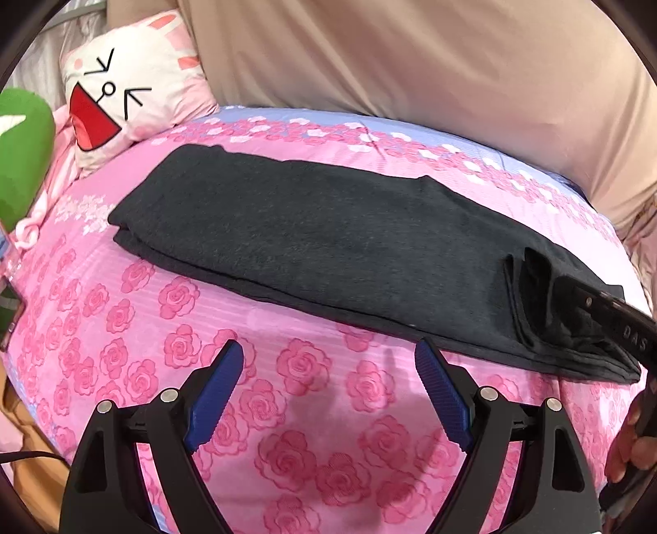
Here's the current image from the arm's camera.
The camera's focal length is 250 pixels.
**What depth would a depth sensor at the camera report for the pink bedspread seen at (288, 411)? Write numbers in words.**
one hundred twenty-eight millimetres

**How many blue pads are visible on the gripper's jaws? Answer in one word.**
Two

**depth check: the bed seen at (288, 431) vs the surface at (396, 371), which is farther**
the surface at (396, 371)

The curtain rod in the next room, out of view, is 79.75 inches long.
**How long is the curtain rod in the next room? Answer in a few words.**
79.75 inches

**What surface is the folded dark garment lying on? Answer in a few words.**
A bed with a pink floral cover

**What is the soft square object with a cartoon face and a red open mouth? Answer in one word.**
Pillow

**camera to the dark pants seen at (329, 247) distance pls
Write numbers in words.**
one hundred ninety-six millimetres

